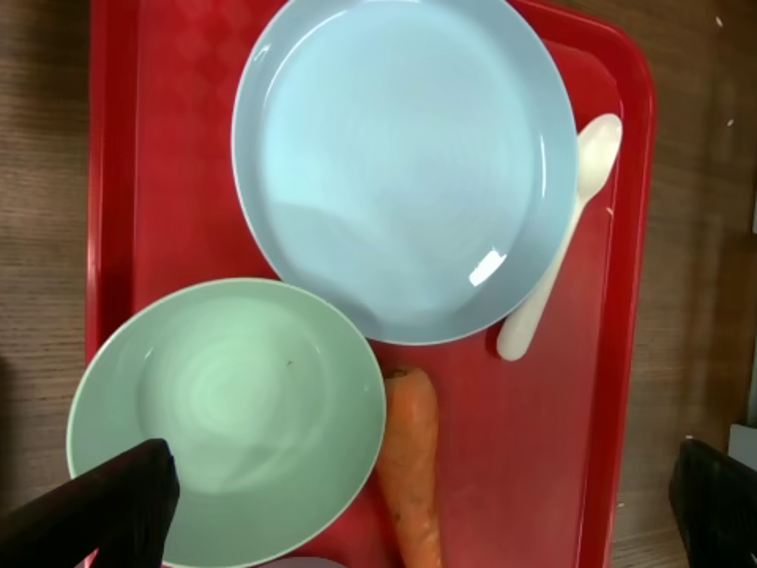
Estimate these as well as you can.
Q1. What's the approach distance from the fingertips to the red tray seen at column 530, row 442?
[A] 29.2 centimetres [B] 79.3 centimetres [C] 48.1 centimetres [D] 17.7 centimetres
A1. D

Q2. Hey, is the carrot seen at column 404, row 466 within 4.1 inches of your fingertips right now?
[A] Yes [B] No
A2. B

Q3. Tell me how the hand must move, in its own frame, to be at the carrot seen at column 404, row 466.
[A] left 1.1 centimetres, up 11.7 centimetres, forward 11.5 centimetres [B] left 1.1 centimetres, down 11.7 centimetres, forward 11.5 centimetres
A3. B

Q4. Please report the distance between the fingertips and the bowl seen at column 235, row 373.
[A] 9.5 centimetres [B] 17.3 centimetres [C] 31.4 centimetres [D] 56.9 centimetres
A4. B

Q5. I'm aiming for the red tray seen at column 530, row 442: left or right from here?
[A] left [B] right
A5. B

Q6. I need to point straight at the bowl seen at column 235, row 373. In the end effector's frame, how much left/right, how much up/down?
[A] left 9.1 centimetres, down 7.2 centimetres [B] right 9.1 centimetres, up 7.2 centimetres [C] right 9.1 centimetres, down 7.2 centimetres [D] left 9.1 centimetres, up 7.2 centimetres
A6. A

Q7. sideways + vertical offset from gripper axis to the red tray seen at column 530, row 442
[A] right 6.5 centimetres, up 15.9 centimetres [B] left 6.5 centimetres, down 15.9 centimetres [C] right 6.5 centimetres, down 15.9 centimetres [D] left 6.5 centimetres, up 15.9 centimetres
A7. C

